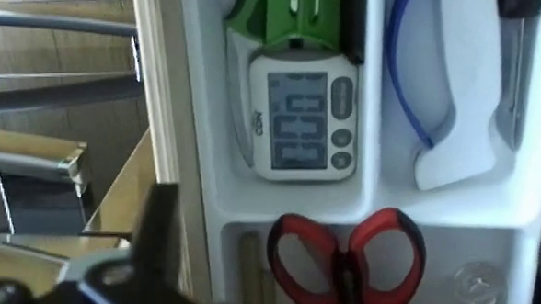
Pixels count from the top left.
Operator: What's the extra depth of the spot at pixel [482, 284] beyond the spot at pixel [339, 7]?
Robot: 6.5cm
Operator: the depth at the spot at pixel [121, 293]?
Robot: 10.9cm
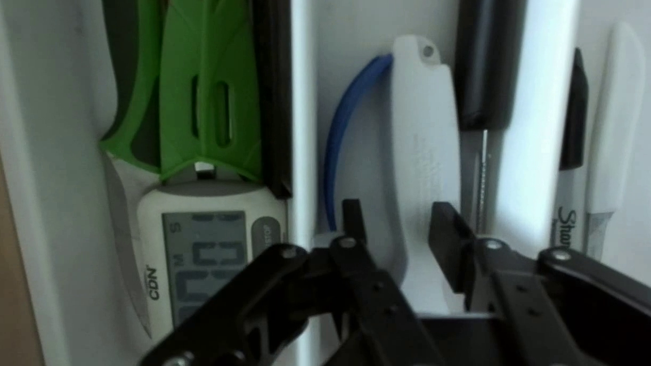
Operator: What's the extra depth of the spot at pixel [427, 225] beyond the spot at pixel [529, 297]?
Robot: 7.6cm
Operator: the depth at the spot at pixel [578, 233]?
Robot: 18.8cm
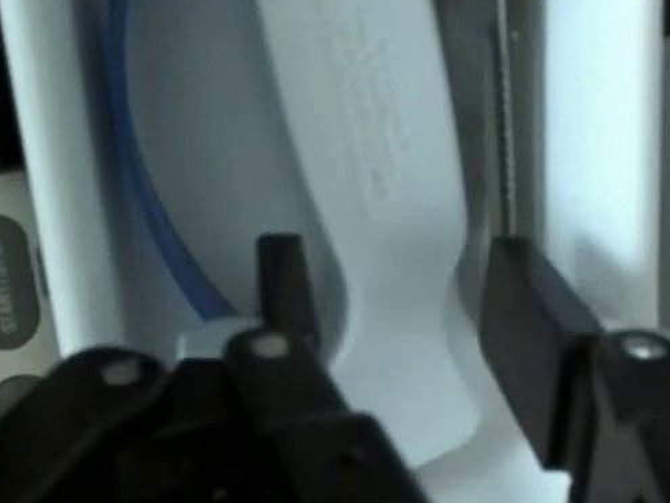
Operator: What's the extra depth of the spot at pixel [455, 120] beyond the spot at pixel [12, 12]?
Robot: 5.2cm
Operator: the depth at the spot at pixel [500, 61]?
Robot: 18.1cm
